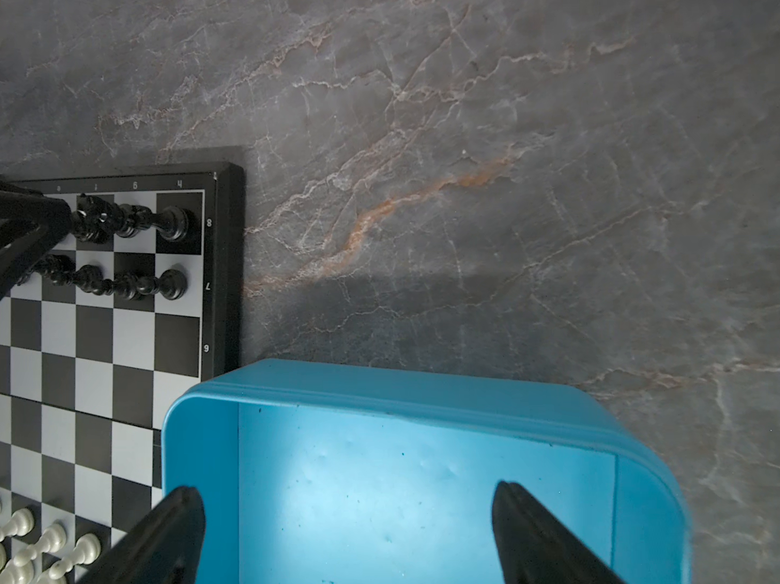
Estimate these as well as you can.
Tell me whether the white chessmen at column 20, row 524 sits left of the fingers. yes
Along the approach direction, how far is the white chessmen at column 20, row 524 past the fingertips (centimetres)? 9.1 cm
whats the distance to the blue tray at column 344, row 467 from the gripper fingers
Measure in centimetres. 9.9 cm
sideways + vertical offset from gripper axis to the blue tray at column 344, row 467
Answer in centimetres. right by 0.1 cm, down by 7.1 cm
